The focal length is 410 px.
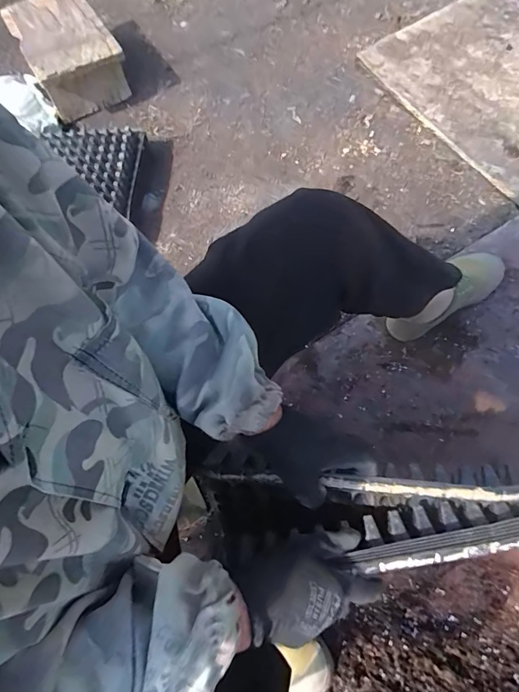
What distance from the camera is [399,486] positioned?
39.7 cm

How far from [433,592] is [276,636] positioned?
14.57 inches

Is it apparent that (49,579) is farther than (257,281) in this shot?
No

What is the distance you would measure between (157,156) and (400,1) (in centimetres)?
82.9

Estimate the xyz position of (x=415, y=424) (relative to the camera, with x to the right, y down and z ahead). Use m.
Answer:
(0.261, 0.131, 0.674)

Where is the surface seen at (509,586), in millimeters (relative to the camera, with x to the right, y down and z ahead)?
(363, 349, 576)

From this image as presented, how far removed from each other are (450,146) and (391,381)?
1.909 feet

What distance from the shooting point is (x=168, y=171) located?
3.265ft

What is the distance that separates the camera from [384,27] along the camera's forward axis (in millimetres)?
1126

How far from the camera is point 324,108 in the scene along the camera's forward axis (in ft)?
3.347

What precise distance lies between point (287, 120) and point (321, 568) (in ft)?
3.303

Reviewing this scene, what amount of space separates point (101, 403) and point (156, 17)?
1424 mm

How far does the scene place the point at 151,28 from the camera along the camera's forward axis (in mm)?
1252

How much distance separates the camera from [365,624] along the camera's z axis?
22.66 inches

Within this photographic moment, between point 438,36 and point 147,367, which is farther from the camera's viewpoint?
point 438,36

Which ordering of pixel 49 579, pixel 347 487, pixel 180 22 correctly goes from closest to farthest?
pixel 49 579
pixel 347 487
pixel 180 22

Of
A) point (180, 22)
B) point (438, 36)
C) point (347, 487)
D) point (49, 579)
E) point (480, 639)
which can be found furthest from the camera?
point (180, 22)

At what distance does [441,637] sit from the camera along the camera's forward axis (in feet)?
1.826

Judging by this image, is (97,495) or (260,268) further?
(260,268)

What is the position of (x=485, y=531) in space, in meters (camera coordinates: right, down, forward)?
(0.205, 0.169, 0.362)

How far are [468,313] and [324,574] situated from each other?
0.567 meters

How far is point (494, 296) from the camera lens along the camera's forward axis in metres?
0.746

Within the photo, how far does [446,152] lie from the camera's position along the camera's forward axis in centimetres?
91.1
